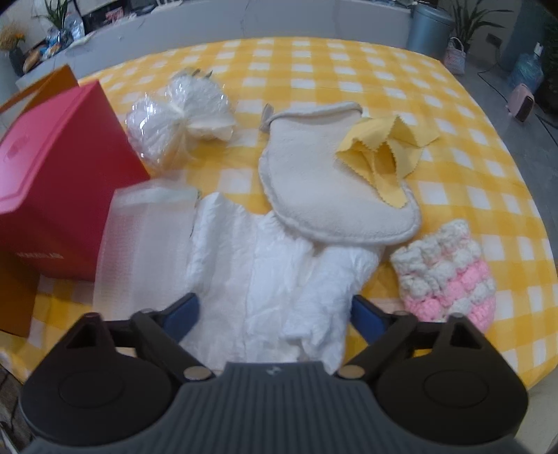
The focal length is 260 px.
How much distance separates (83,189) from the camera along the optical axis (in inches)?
5.33

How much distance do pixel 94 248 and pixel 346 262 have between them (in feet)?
0.56

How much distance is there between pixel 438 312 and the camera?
0.14 metres

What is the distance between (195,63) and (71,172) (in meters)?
0.32

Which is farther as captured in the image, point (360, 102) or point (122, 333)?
point (360, 102)

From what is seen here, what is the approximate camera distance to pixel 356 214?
0.19 metres

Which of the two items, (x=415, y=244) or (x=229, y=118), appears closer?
(x=415, y=244)

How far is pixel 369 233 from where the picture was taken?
0.587ft

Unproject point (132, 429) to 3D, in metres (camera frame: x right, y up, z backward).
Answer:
(-0.029, -0.040, -0.036)

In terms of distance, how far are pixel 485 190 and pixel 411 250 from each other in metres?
0.16

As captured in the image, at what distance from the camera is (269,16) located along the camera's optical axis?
1.08m

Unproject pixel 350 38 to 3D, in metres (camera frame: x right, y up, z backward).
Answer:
(0.446, 1.156, -1.167)

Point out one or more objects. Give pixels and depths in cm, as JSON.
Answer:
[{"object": "crumpled white paper-like sheet", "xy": [265, 279], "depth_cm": 16.9}, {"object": "yellow pinked-edge cloth", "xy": [383, 146], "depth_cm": 19.9}]

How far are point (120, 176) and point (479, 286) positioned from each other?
0.920ft

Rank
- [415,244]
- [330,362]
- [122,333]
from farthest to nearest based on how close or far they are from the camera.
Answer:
[415,244] > [330,362] > [122,333]

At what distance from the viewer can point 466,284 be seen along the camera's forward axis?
0.462ft

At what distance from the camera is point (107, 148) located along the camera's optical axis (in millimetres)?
159

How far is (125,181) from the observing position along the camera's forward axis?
0.19 meters
